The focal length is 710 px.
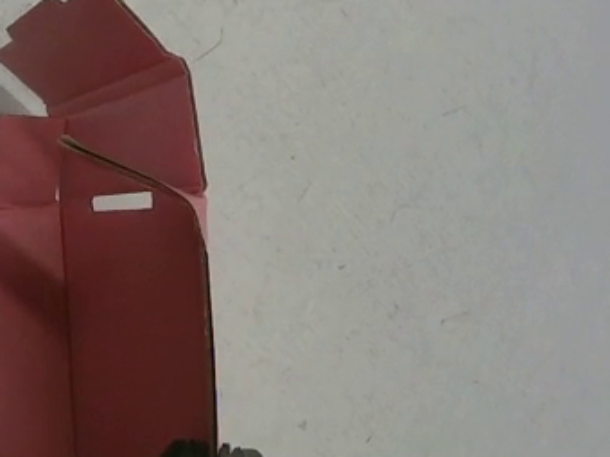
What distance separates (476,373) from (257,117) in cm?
17.5

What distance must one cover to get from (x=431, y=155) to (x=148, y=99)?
0.599 ft

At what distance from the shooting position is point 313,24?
11.22 inches

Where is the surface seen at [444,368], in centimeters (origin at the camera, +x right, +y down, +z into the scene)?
(6.2, 6.4, 33.8)

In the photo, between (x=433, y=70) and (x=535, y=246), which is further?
(x=535, y=246)

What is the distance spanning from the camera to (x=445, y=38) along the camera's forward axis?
346 millimetres

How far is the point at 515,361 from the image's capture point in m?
0.38

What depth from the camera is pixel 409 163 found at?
325mm

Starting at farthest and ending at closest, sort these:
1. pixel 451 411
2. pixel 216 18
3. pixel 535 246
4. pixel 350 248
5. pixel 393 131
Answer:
pixel 535 246
pixel 451 411
pixel 393 131
pixel 350 248
pixel 216 18

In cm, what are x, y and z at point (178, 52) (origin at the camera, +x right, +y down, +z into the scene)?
(-4.4, -6.1, 24.0)

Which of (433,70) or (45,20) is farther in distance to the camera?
(433,70)

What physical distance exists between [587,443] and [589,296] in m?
0.08

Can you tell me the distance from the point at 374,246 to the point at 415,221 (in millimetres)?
30

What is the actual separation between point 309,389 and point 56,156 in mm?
134

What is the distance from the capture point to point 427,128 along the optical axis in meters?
0.33

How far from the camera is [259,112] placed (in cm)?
26.4

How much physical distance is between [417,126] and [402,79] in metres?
0.02

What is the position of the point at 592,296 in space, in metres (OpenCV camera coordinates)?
(0.166, 0.039, 0.438)

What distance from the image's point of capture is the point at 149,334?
0.581 feet

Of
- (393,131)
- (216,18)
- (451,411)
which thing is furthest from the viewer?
(451,411)

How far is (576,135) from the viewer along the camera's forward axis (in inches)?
16.98

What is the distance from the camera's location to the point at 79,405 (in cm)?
20.5

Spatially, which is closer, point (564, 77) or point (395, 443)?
point (395, 443)
